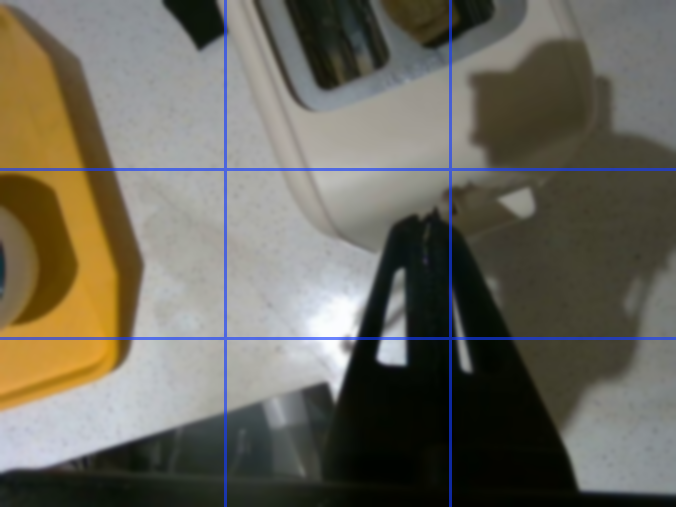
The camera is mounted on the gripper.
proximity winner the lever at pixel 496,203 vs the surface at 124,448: The lever at pixel 496,203.
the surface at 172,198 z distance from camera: 374 mm.
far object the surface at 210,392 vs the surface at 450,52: The surface at 210,392.
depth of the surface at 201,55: 369 mm.
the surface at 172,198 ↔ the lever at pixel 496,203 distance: 278 mm.
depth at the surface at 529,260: 321 mm.
